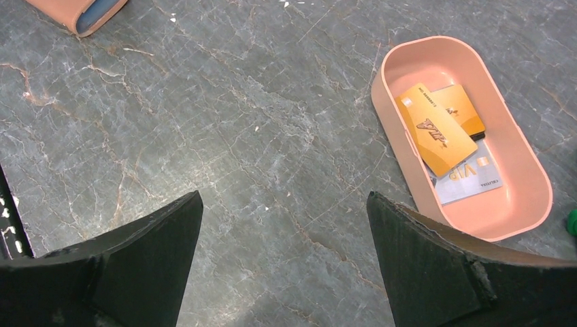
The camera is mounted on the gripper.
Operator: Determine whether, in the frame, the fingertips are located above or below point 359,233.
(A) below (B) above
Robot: B
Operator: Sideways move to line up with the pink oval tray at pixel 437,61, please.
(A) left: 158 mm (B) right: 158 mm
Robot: B
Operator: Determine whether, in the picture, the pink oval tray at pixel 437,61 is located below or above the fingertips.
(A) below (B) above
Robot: B
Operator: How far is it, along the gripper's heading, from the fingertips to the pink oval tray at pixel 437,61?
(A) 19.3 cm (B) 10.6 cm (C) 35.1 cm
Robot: A
